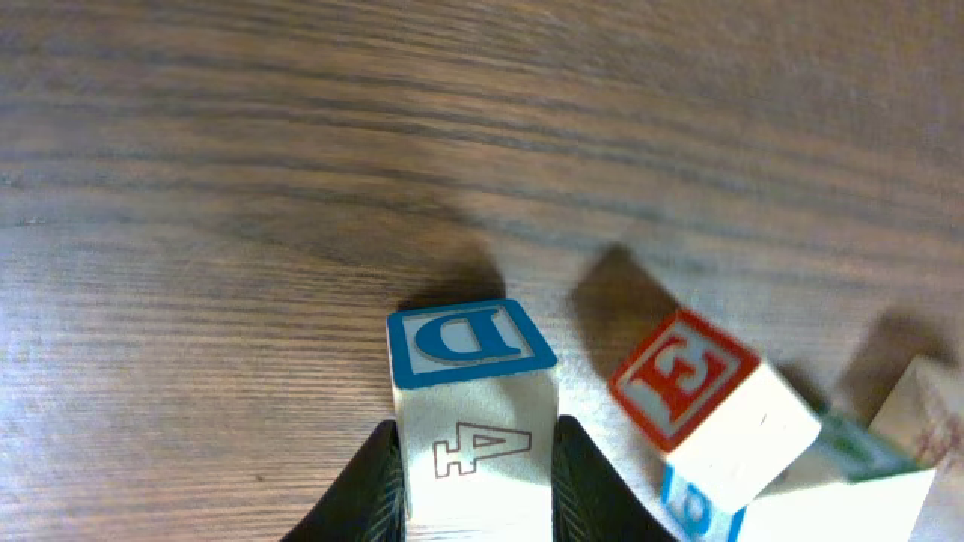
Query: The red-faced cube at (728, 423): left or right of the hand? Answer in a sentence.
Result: To reach the red-faced cube at (728, 423), the hand has to go right.
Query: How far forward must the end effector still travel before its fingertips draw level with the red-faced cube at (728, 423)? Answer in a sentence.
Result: The approach depth from the fingertips to the red-faced cube at (728, 423) is about 1.1 centimeters.
